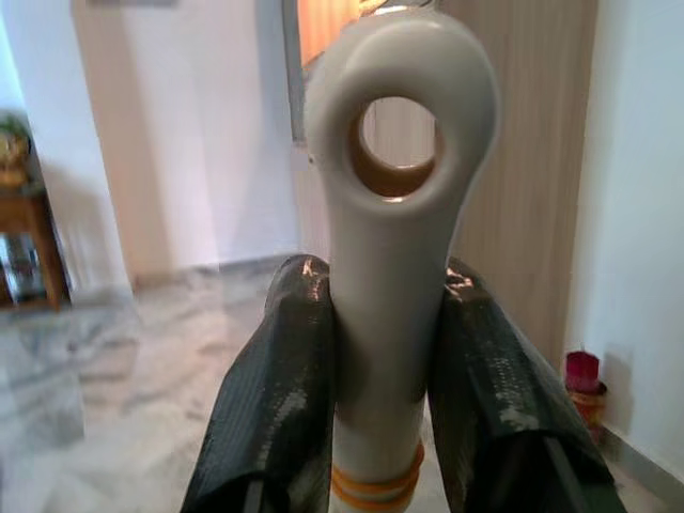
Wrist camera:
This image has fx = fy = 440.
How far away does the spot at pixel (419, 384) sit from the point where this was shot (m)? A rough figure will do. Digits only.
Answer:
0.08
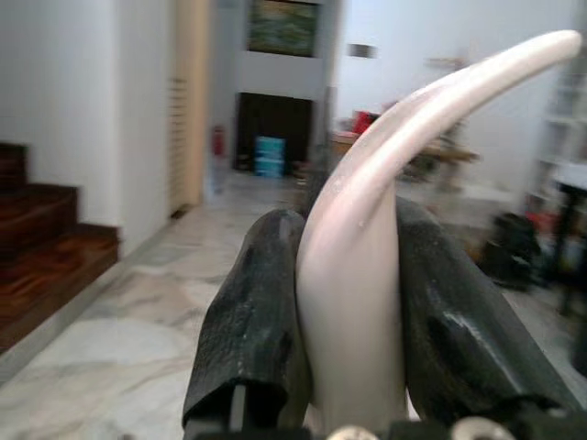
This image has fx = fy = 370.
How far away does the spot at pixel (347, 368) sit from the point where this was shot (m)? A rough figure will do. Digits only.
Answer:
0.07
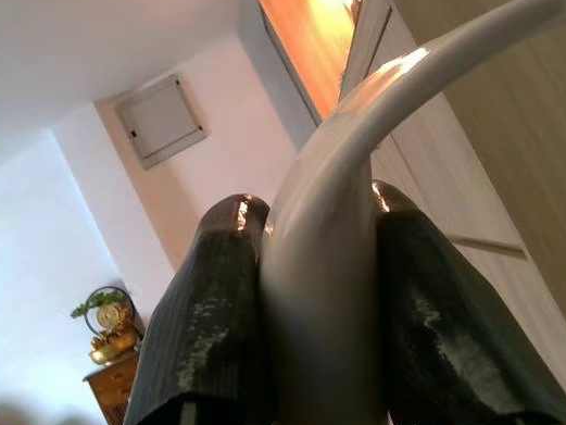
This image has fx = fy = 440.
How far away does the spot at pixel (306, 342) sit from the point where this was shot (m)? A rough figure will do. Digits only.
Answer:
0.07
